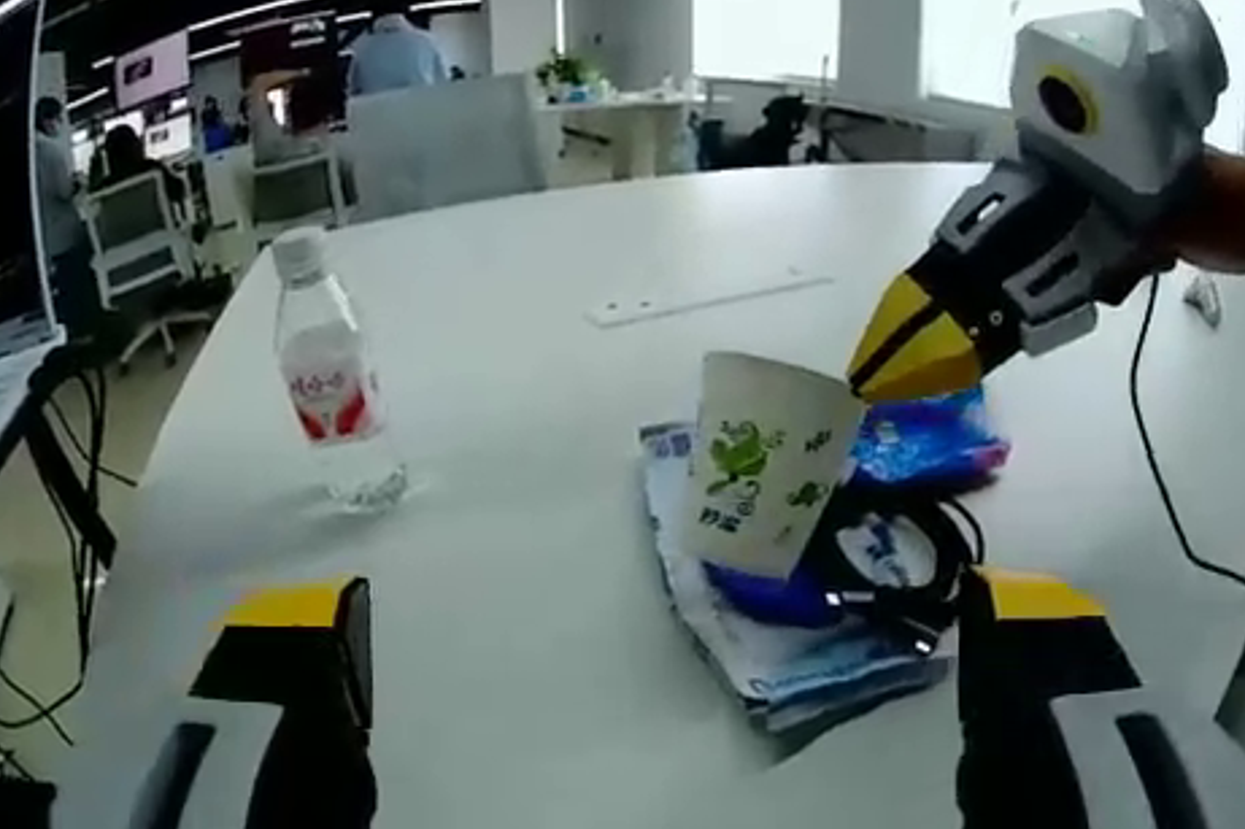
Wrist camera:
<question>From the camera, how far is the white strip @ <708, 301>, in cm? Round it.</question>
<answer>Estimated at 60 cm.</answer>
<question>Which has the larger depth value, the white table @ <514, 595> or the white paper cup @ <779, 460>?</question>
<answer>The white table is the farther one.</answer>
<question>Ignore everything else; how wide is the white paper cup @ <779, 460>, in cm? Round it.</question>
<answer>My estimate is 6 cm.</answer>
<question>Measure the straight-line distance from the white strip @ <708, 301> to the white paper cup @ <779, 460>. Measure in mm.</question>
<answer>It's about 394 mm.</answer>
